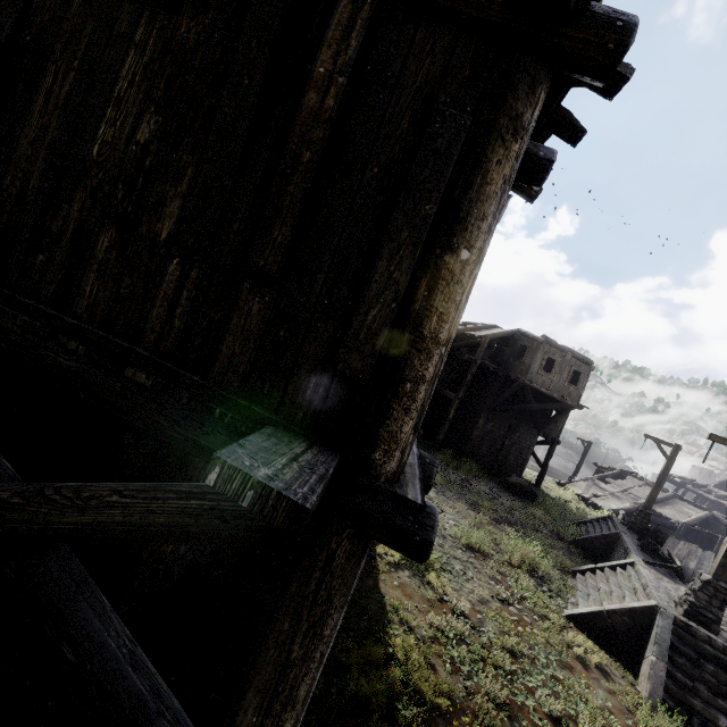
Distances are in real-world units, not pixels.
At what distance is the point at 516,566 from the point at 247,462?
43.5 feet

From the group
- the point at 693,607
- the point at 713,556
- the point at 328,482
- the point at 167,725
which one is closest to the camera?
the point at 328,482

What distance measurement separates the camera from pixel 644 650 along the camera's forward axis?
29.0ft

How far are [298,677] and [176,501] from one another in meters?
1.21

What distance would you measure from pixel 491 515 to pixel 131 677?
15817mm

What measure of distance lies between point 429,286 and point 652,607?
39.2 feet

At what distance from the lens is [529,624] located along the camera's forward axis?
29.3 ft

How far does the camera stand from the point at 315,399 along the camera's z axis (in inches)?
84.5

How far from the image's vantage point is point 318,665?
6.81ft

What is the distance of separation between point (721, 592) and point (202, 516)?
516 inches

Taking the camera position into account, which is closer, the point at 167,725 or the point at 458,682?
the point at 167,725

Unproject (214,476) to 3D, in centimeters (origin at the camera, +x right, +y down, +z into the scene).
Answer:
(-62, 47, 151)

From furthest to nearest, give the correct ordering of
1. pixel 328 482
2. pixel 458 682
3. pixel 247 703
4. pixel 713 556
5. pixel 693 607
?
1. pixel 713 556
2. pixel 693 607
3. pixel 458 682
4. pixel 247 703
5. pixel 328 482

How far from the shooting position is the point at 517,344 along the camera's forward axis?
957 inches

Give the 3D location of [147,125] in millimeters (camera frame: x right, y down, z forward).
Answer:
(-1332, -1465, 2238)

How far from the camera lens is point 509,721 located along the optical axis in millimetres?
5898

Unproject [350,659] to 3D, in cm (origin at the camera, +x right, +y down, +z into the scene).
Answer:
(-20, 460, 566)

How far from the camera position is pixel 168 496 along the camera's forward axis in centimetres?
222

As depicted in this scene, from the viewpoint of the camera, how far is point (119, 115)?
2.25 m

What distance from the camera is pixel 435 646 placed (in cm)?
682

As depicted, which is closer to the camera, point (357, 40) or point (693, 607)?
point (357, 40)

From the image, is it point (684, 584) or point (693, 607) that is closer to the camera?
point (693, 607)

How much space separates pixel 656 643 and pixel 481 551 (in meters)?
4.49
